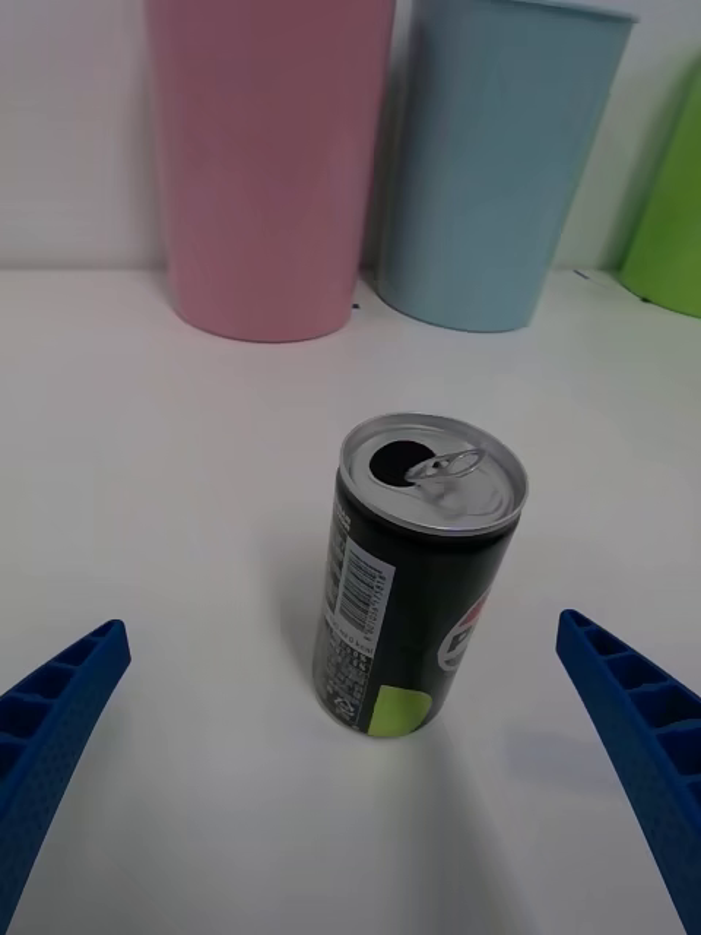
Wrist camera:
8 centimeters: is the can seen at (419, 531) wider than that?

No.

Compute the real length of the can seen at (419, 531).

11.0 centimeters.

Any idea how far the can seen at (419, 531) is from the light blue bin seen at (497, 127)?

37.0 centimeters.

